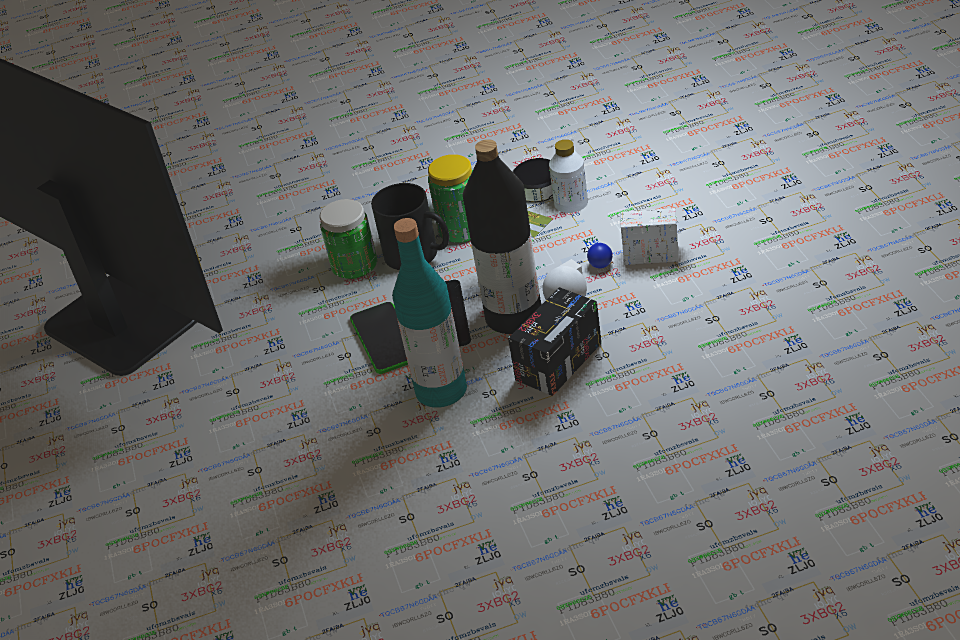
The distance from the camera to the monitor seen at (100, 220) is 7 ft.
Of the mug seen at (401, 207) and the bottle seen at (426, 324), nearest the camera position is the bottle.
Measured from the camera, the ball seen at (599, 255) is 7 ft away.
